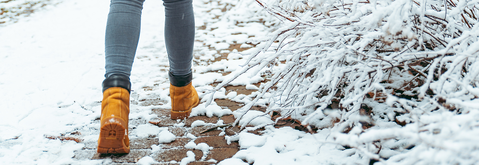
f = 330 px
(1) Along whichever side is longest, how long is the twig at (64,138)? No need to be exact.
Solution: 144 millimeters
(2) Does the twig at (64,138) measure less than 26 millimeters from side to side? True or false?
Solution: true
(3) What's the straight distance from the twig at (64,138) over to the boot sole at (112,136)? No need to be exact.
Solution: 327 millimeters
